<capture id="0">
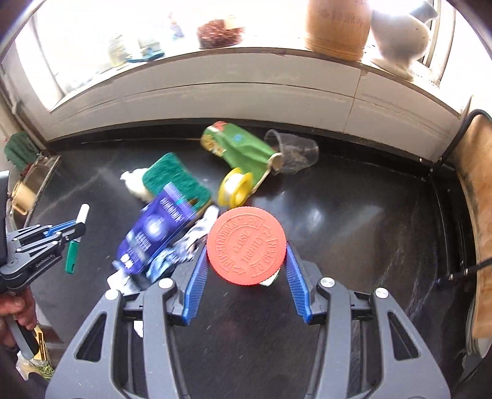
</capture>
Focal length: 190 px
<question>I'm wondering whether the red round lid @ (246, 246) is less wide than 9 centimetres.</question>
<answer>Yes.</answer>
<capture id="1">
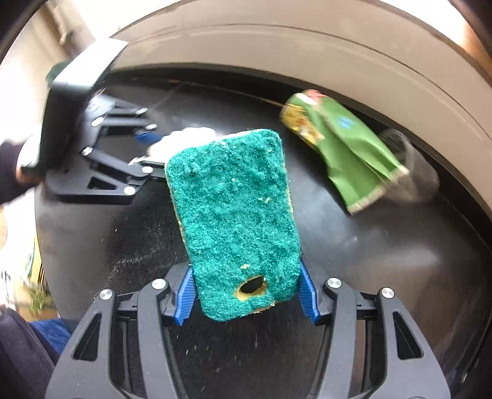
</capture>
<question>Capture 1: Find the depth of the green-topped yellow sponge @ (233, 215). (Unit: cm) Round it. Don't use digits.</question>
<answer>Nine centimetres.</answer>
